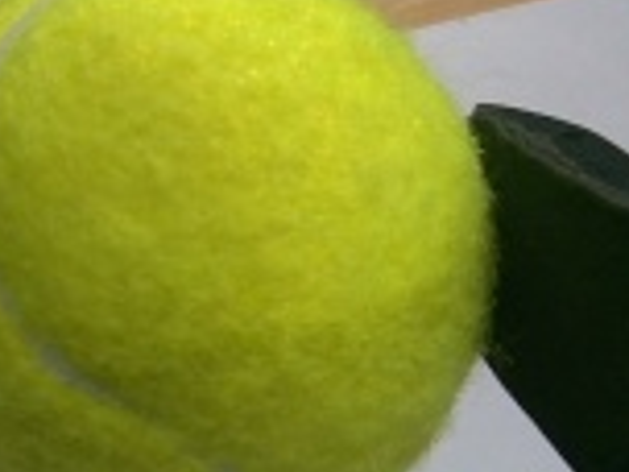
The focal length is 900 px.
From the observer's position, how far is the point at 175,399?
0.084 m

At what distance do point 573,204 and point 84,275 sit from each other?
0.164ft

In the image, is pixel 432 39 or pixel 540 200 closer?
pixel 540 200

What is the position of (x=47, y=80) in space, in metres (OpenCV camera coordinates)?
(-0.026, -0.015, 0.085)

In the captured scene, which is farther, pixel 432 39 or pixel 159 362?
pixel 432 39

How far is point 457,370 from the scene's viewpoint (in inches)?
4.02

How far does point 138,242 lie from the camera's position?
0.083 metres

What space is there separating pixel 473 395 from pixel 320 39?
259 millimetres

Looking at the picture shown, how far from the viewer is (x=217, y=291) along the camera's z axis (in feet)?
0.275

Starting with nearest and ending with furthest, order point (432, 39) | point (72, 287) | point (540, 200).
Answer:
point (72, 287)
point (540, 200)
point (432, 39)

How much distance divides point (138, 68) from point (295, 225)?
21 millimetres

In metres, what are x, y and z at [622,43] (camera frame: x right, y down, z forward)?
(0.172, -0.111, 0.574)

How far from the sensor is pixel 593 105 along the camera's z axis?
513 millimetres

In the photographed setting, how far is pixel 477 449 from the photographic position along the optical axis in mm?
320

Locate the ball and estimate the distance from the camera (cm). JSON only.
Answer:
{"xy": [171, 246], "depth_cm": 8.3}

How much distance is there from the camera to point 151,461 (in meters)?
0.086

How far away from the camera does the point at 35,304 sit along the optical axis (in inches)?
3.26

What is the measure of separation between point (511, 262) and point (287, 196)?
0.033 m
